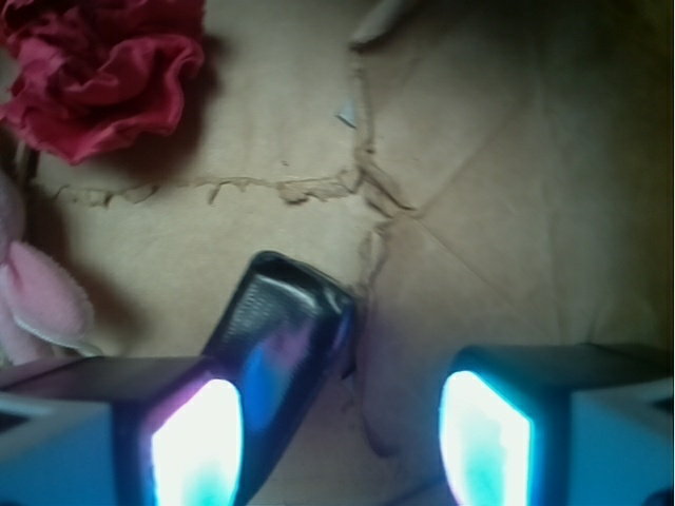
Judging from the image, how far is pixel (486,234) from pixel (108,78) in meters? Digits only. 0.105
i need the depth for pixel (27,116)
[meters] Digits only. 0.077
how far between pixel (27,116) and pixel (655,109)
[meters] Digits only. 0.160
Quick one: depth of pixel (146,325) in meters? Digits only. 0.106
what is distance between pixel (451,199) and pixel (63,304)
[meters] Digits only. 0.108
